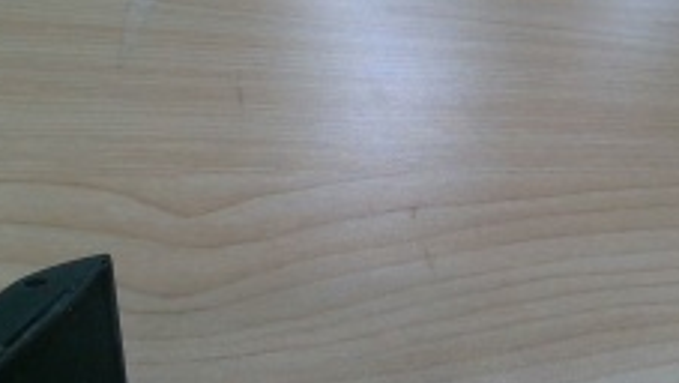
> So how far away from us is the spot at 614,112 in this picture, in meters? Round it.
About 0.22 m from the camera.
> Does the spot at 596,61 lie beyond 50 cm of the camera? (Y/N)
N
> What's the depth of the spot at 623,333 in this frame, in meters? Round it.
That's 0.15 m.
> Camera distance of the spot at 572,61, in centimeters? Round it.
24 cm.
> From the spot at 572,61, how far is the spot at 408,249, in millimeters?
Roughly 121 mm in a straight line.
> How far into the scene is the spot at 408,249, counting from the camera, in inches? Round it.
Close to 6 in.
